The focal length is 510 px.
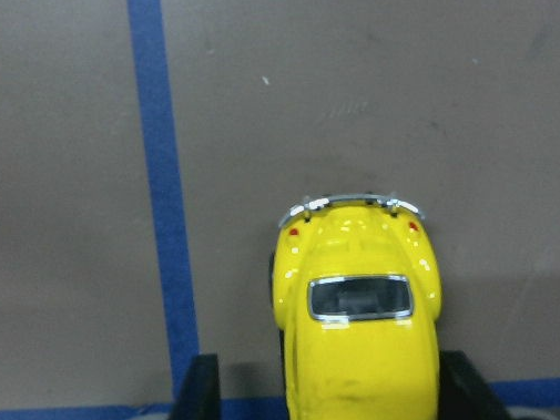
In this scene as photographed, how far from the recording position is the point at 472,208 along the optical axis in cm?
15.5

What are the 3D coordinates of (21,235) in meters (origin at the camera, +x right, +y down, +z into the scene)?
(-0.083, 0.008, 0.167)

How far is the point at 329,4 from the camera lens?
14.8 centimetres

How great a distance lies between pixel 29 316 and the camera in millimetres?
171

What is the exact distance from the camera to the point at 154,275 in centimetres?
16.5

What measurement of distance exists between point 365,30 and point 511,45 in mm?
43

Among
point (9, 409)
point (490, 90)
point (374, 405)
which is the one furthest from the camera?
point (9, 409)

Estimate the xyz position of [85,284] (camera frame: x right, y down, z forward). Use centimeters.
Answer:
(-6.2, 2.4, 16.7)

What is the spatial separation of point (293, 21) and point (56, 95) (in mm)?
76

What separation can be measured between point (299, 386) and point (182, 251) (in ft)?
0.19

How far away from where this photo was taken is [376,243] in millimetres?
134

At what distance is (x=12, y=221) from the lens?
0.545 ft

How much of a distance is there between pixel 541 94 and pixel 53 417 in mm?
186

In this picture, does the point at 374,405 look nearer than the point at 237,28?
Yes

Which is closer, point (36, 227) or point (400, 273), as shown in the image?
point (400, 273)

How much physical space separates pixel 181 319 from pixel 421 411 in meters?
0.08

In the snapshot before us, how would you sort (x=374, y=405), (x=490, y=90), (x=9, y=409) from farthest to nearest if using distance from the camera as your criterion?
(x=9, y=409)
(x=490, y=90)
(x=374, y=405)

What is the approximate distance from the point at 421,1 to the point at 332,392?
4.36 inches

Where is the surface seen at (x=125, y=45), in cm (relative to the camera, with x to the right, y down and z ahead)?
(-4.7, -5.0, 15.5)

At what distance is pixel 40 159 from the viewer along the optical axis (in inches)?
6.38

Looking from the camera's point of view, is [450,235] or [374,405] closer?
[374,405]

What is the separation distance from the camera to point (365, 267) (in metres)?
0.13

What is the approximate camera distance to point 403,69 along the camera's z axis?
0.15 m
